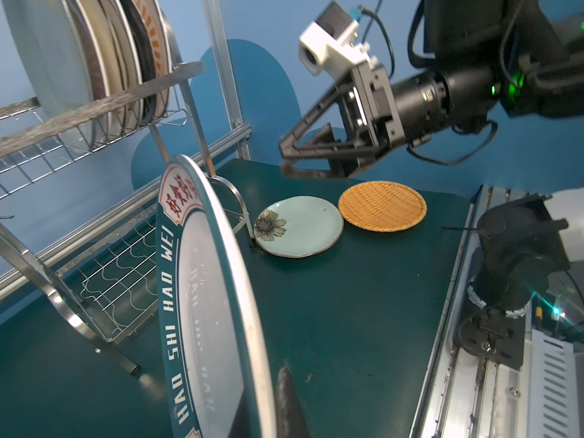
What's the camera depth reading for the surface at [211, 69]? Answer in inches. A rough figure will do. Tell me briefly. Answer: 29 inches, roughly.
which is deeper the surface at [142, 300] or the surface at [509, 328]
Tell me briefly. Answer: The surface at [142, 300] is deeper.
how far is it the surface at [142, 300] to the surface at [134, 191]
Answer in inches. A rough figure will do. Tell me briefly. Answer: That's roughly 12 inches.
